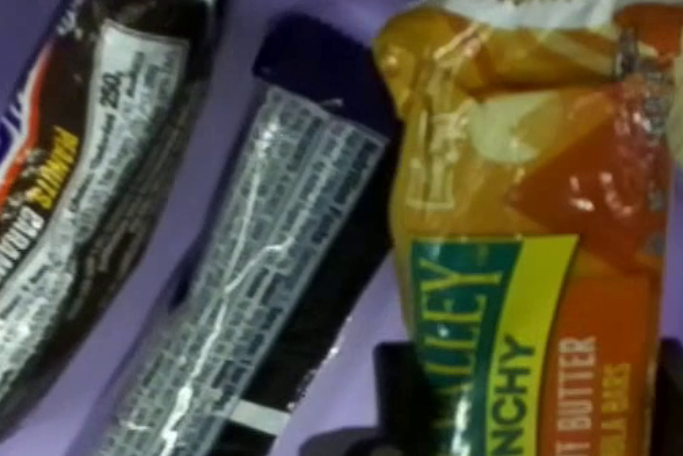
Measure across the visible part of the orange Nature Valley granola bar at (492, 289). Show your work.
Actual span ≈ 3.9 cm
Endpoints: (399, 280), (658, 307)
Apparent span = sqrt((658 - 399)^2 + (307 - 280)^2) = 260 px
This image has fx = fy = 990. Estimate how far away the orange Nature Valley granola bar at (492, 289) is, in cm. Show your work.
Distance from the camera = focal length * actual span / apparent span = 990 * 3.9 / 260 = 14.8 cm
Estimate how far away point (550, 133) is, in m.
0.141
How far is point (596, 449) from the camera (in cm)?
15.5
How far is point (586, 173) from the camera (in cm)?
14.2
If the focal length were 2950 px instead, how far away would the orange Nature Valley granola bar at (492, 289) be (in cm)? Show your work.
Distance from the camera = focal length * actual span / apparent span = 2950 * 3.9 / 260 = 44.2 cm
